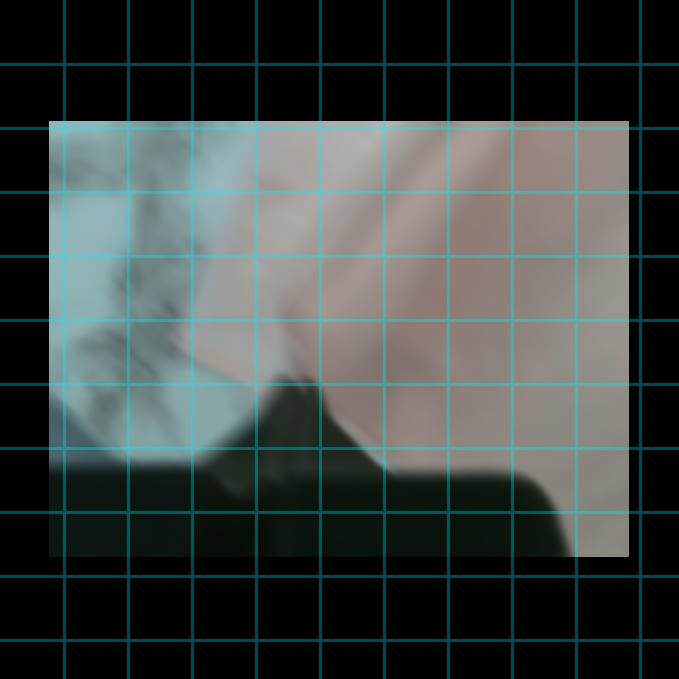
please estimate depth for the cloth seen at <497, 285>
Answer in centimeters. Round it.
21 cm
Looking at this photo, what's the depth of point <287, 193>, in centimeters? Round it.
22 cm
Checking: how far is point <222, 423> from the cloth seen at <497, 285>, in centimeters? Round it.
17 cm
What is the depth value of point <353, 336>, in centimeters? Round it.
23 cm
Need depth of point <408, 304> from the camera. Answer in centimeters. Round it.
22 cm
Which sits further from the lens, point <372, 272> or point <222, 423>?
Point <222, 423>
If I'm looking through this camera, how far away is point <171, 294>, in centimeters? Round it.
24 cm
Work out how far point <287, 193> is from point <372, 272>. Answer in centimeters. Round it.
6 cm
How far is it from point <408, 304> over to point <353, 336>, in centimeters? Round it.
3 cm
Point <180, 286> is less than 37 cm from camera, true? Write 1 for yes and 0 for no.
1
